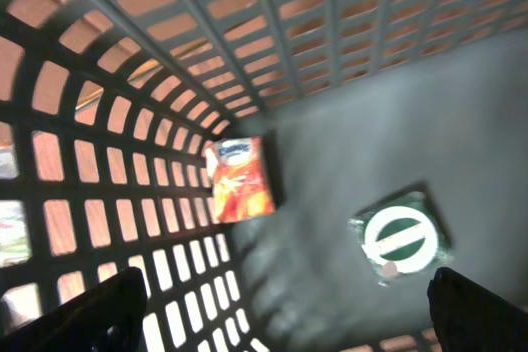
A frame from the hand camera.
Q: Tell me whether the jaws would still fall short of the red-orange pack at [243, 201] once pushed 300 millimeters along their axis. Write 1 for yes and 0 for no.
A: 0
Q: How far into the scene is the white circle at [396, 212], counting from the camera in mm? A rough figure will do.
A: 282 millimeters
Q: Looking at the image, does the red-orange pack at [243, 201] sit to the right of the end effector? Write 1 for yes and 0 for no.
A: 0
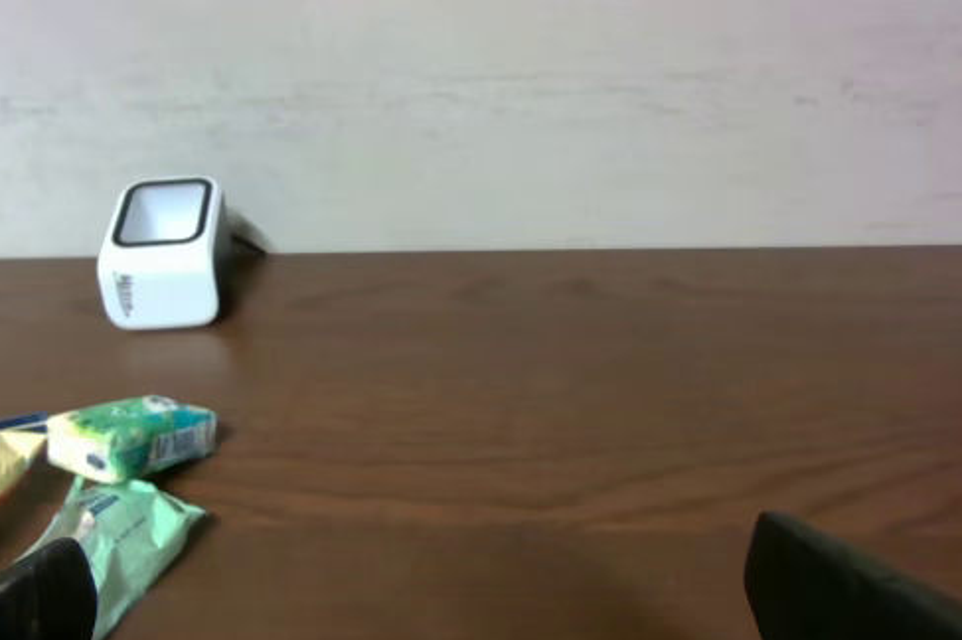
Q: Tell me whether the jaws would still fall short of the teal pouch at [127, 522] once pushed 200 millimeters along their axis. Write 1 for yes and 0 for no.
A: 0
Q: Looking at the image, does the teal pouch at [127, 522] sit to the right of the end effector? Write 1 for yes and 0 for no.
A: 0
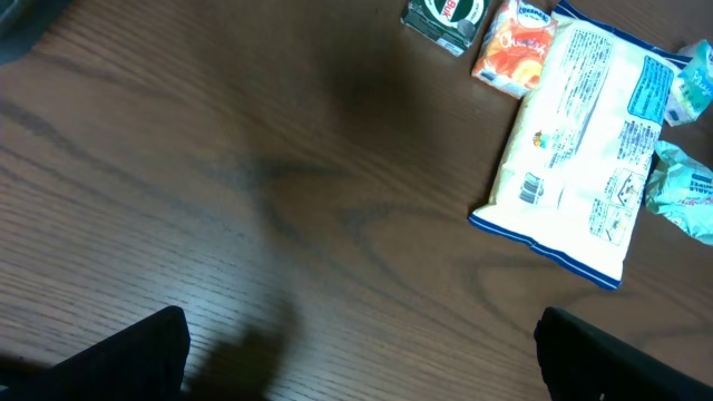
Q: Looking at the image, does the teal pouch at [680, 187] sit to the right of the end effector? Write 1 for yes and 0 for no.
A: 1
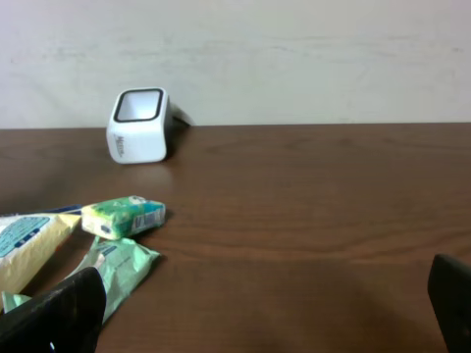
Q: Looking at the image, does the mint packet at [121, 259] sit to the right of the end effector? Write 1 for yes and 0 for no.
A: 0
